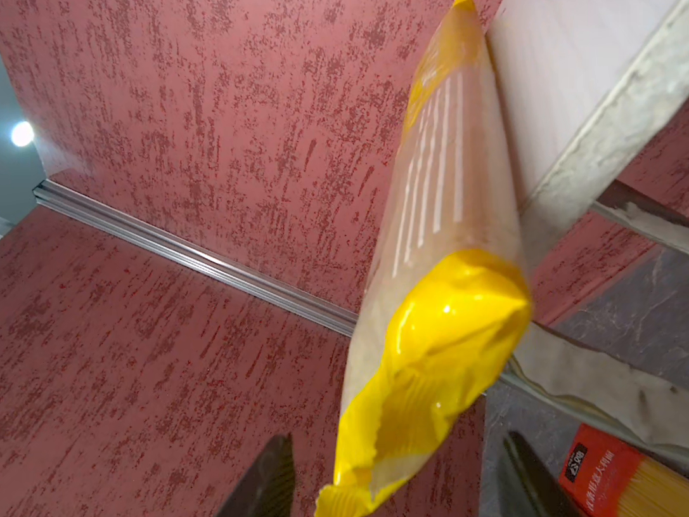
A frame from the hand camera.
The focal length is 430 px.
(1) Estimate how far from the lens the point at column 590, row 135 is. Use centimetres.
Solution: roughly 9.6 cm
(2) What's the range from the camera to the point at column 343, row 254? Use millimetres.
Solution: roughly 762 mm
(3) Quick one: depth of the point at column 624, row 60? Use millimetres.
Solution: roughly 87 mm
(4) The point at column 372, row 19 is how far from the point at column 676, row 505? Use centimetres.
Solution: roughly 52.3 cm
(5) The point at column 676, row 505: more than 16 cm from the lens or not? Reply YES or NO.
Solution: YES
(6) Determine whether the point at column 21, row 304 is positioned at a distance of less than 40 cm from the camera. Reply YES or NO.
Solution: NO
